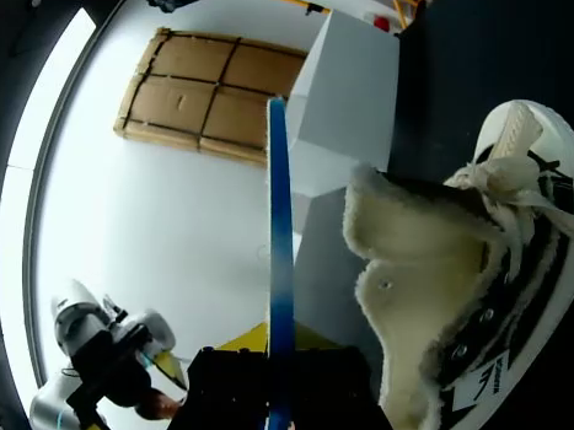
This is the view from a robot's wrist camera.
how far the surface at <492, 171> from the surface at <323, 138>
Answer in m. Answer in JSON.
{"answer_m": 0.27}
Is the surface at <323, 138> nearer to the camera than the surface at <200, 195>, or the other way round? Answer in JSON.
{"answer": "surface at <323, 138>"}
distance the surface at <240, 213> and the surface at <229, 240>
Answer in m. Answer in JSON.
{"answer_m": 0.17}
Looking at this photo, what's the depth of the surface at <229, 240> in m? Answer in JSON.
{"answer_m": 1.50}
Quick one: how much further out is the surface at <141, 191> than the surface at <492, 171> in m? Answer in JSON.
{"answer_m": 1.32}
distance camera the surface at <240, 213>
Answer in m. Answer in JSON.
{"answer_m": 1.51}
